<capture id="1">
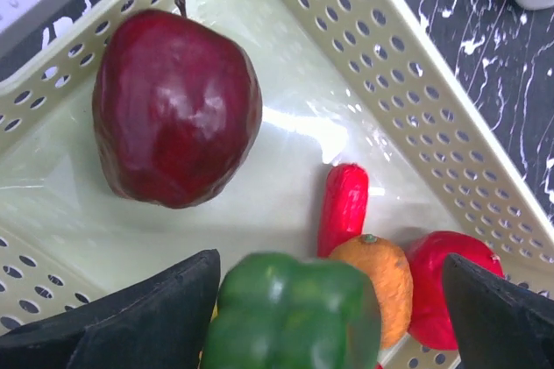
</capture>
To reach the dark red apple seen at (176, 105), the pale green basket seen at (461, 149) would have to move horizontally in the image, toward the left.
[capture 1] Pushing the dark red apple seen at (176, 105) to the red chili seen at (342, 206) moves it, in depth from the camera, farther
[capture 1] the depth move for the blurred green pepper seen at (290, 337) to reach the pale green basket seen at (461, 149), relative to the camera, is farther
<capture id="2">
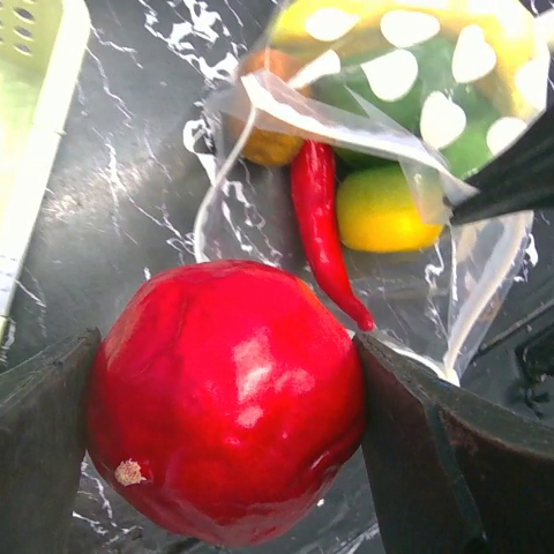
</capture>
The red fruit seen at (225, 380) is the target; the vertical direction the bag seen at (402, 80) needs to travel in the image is down.
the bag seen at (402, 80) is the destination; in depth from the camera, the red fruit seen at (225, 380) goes farther
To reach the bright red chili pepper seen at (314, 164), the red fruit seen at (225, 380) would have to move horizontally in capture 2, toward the right.
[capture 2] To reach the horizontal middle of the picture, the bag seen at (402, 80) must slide left.
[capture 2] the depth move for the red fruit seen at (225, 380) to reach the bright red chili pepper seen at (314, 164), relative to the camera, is farther
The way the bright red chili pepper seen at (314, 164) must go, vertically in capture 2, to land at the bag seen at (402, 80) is up.
